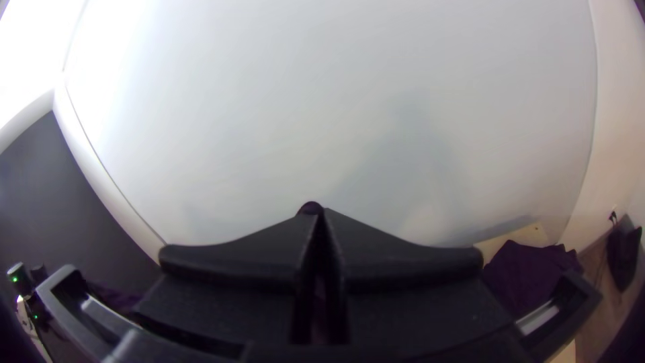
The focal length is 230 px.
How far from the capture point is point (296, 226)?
2.90 inches

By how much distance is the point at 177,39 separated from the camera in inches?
15.59

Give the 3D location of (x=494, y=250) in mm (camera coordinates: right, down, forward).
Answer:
(444, 249, 434)

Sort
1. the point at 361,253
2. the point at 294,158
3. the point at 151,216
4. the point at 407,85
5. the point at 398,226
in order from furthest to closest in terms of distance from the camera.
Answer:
the point at 151,216, the point at 398,226, the point at 294,158, the point at 407,85, the point at 361,253

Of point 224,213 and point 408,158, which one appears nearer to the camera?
point 408,158

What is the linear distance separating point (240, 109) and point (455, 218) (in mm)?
595

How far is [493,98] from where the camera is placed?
0.357 meters

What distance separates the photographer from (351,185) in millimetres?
525

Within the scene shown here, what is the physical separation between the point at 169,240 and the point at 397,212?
3.516 feet

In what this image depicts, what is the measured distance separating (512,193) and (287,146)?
0.599m

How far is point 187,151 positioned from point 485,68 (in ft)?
2.412

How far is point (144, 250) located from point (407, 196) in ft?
5.884

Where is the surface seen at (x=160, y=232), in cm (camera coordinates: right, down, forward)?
(-81.6, 39.7, 90.2)

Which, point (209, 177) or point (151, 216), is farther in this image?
point (151, 216)

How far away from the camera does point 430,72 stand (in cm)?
36.3

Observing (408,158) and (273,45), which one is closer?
(273,45)

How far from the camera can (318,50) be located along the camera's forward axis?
0.379 metres

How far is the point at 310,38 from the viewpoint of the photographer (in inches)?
14.54

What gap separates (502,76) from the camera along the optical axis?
0.330 metres

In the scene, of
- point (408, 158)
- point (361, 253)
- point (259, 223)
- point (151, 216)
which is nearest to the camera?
point (361, 253)

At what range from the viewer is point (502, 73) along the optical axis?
0.326m

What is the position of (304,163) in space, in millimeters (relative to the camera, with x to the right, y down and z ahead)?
(-41, 21, 515)
